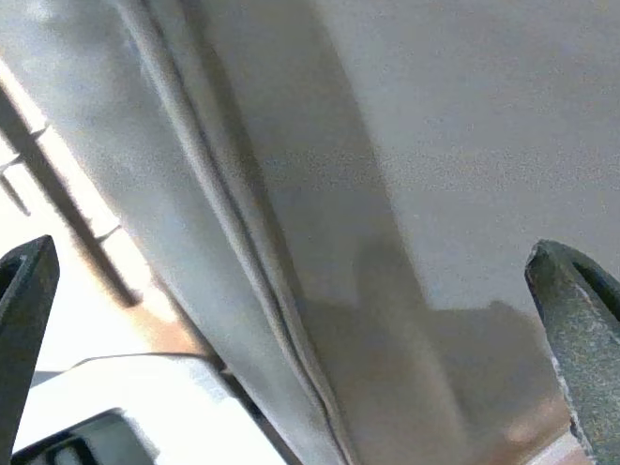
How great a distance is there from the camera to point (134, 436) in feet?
2.507

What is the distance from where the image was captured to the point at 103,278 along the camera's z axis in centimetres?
91.8

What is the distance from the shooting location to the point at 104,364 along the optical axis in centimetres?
83.9

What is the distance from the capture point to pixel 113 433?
76.2 cm
